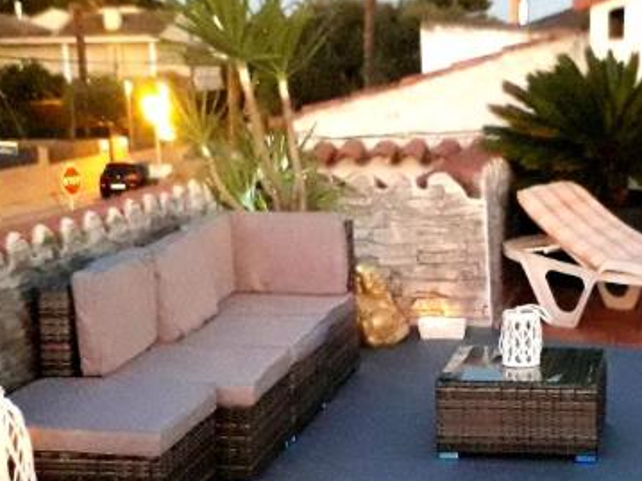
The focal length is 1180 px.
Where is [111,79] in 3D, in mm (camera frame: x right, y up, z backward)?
(-5218, 4082, -31968)

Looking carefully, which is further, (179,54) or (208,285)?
(179,54)

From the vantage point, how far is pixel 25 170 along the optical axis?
2310cm

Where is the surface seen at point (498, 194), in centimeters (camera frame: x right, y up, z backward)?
(131, 35, -870)

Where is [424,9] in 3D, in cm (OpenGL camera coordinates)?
(275, 604, -3133)

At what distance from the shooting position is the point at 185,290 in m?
6.14

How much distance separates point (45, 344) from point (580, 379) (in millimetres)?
2341

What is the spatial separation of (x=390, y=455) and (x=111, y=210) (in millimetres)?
2162

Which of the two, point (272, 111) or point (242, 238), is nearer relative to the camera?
point (242, 238)

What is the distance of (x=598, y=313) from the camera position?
8599 millimetres

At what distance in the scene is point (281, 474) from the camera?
5.34m

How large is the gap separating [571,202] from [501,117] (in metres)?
1.17

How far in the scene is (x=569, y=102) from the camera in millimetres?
9108

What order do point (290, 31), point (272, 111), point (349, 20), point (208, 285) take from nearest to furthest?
point (208, 285), point (290, 31), point (272, 111), point (349, 20)

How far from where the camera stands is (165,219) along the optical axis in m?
7.34

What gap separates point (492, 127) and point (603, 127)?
94 cm

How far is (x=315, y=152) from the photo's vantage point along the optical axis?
9666mm

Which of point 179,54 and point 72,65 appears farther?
point 72,65

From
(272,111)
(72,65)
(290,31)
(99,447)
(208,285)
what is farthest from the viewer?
(72,65)

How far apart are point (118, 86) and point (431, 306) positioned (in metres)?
23.5

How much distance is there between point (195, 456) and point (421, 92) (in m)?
7.85

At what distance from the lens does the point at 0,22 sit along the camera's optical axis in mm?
38659

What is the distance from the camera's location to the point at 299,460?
18.1 feet
